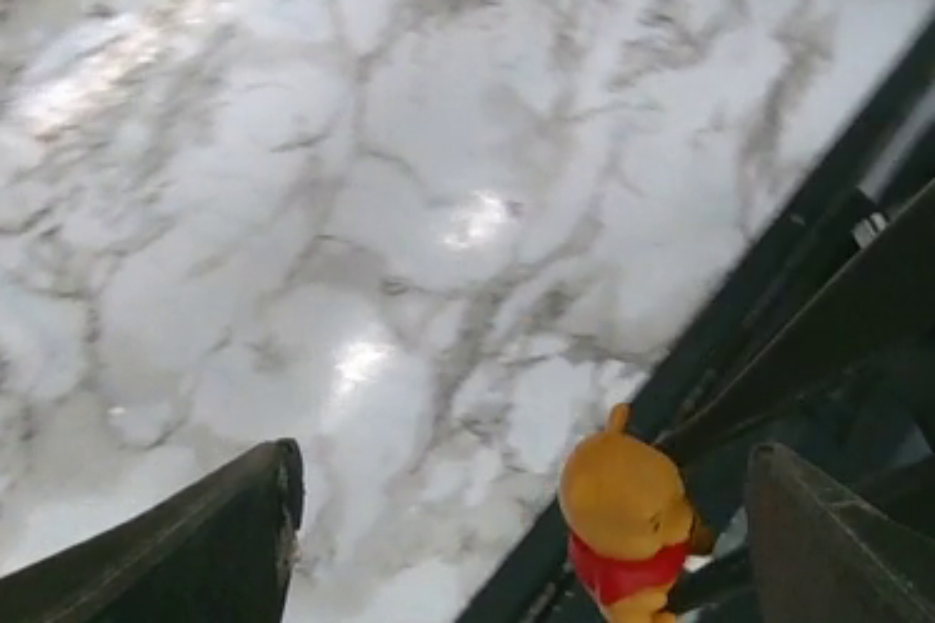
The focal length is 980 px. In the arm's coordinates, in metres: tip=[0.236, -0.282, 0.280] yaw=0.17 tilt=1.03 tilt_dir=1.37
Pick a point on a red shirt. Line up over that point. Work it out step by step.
Red shirt: pixel (613, 579)
Where the gripper would land: (190, 414)
Offset right in the picture ≈ 0.044 m
Offset up in the picture ≈ -0.029 m
Picture right, in the arm's axes = (cos(yaw), sin(yaw)) = (cos(0.17), sin(0.17)) = (0.986, 0.169)
Picture up, in the arm's axes = (-sin(yaw), cos(yaw)) = (-0.169, 0.986)
Move = offset right · picture right + offset up · picture up = 0.044 · (0.986, 0.169) + (-0.029) · (-0.169, 0.986) = (0.048, -0.021) m
New position = tip + move = (0.236, -0.282) + (0.048, -0.021) = (0.284, -0.303) m
Distance to move = √(0.048² + (-0.021)²) = 0.052 m
Already lined up (within 0.02 m)? 0.052 ≥ 0.02, so no
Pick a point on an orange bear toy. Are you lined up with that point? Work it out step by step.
Orange bear toy: pixel (636, 529)
Where the gripper would land: (190, 414)
Offset right in the picture ≈ 0.042 m
Offset up in the picture ≈ -0.017 m
Picture right, in the arm's axes = (cos(yaw), sin(yaw)) = (cos(0.17), sin(0.17)) = (0.986, 0.169)
Picture up, in the arm's axes = (-sin(yaw), cos(yaw)) = (-0.169, 0.986)
Move = offset right · picture right + offset up · picture up = 0.042 · (0.986, 0.169) + (-0.017) · (-0.169, 0.986) = (0.044, -0.010) m
New position = tip + move = (0.236, -0.282) + (0.044, -0.010) = (0.280, -0.292) m
Distance to move = √(0.044² + (-0.010)²) = 0.045 m
Lined up (within 0.02 m)? 0.045 ≥ 0.02, so no
